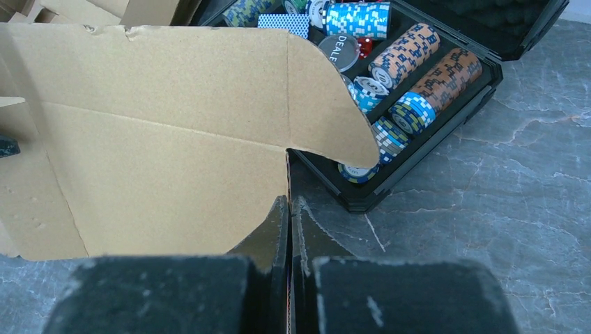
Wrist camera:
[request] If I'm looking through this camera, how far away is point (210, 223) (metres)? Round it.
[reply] 0.21m, roughly.
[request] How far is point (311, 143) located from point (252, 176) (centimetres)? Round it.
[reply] roughly 4cm
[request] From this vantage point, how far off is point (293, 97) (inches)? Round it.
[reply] Somewhere near 6in.
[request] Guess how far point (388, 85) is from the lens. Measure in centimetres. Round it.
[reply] About 31cm.
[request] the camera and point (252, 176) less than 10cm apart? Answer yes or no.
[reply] no
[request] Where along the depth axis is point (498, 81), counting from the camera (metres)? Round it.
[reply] Around 0.29m.
